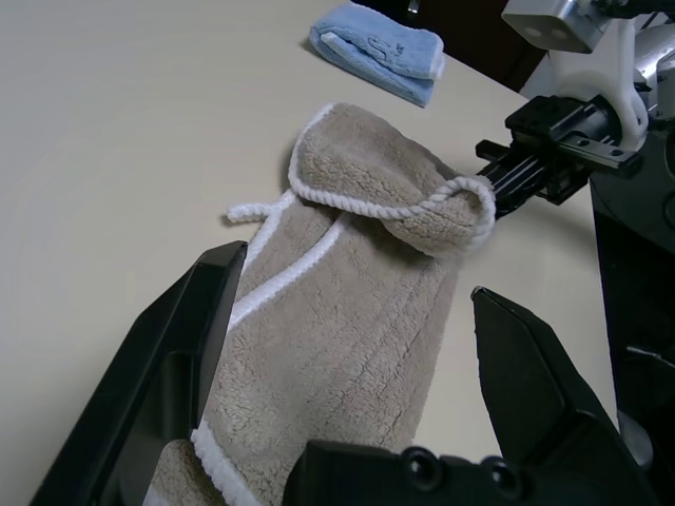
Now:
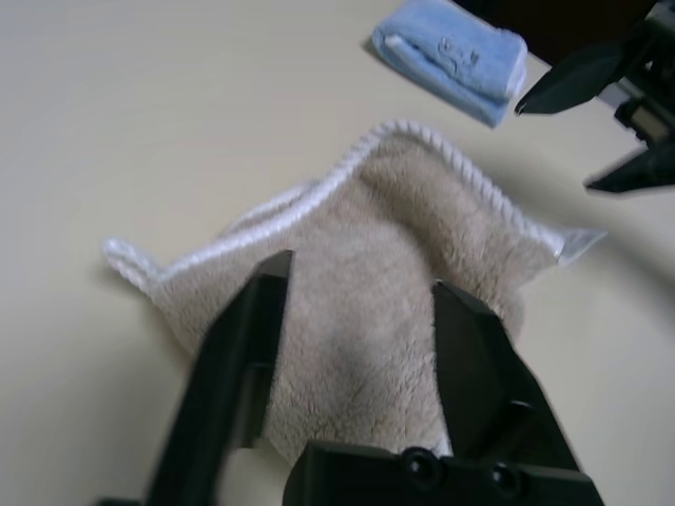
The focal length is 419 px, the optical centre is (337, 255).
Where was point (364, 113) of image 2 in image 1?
[311, 95]
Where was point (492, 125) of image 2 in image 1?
[422, 105]
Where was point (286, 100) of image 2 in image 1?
[241, 85]
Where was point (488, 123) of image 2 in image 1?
[419, 104]
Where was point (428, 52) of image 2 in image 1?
[360, 44]
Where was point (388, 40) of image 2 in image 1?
[324, 37]
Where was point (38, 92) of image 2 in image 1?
[15, 77]
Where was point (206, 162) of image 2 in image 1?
[177, 132]
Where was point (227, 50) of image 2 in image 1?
[183, 47]
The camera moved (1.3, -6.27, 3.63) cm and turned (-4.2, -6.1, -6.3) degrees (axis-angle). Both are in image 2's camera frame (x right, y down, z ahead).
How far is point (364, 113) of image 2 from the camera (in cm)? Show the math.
In image 1: (311, 95)
Lens distortion: small
Without the rotation = (311, 95) rotated by (4.2, 6.1, 6.3) degrees = (376, 59)
Disparity in y = 59 − 113 = -54 px
Pixels from centre = 59 − 255 = -196 px
Depth = (focal length × move down − pixels from centre × move ahead) ÷ disparity = (419 × (-6.27) − (-196) × 3.63) ÷ (-54) = (-2627.13 − (-711.48)) ÷ (-54) = -1915.65 ÷ (-54) = 35.5 cm
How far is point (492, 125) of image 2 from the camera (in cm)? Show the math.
In image 1: (422, 105)
Lens distortion: small
Without the rotation = (422, 105) rotated by (4.2, 6.1, 6.3) degrees = (492, 78)
Disparity in y = 78 − 125 = -47 px
Pixels from centre = 78 − 255 = -177 px
Depth = (focal length × move down − pixels from centre × move ahead) ÷ disparity = (419 × (-6.27) − (-177) × 3.63) ÷ (-47) = (-2627.13 − (-642.51)) ÷ (-47) = -1984.62 ÷ (-47) = 42.2 cm
